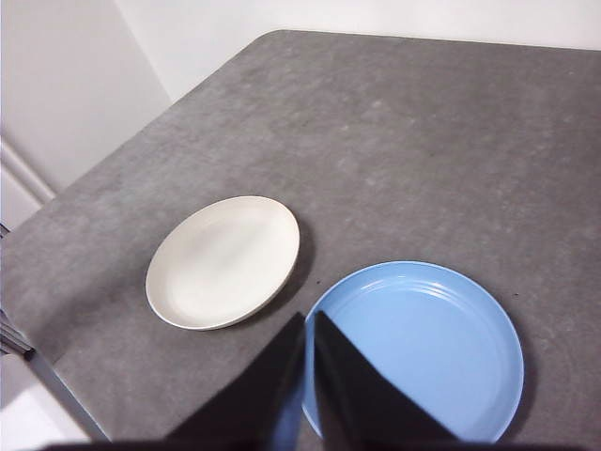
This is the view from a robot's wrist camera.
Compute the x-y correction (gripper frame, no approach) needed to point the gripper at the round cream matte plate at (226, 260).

105 millimetres left, 169 millimetres down.

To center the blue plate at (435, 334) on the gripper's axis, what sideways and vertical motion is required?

121 millimetres right, 172 millimetres down.

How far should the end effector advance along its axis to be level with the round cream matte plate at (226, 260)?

387 millimetres.

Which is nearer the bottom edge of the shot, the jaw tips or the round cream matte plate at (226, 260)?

The jaw tips.

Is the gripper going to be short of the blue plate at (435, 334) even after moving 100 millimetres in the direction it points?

Yes.

